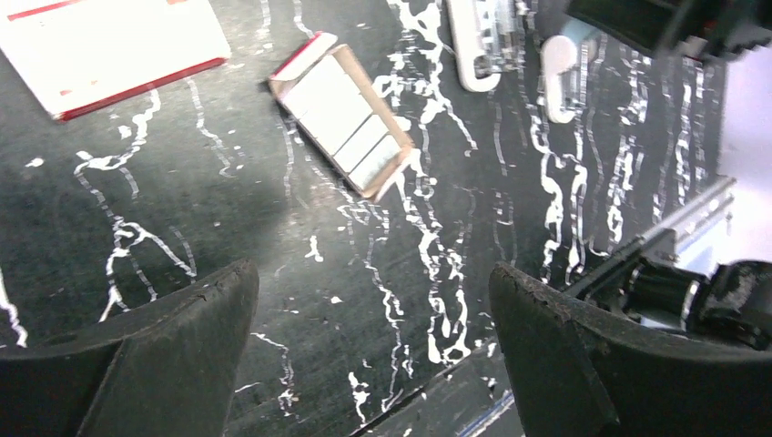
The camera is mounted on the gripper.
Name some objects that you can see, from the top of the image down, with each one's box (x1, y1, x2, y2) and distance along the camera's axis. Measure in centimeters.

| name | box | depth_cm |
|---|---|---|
| white plastic holder | [447, 0, 501, 93] | 24.2 |
| small cardboard box | [0, 0, 231, 121] | 13.7 |
| small cardboard box | [269, 32, 414, 202] | 19.9 |

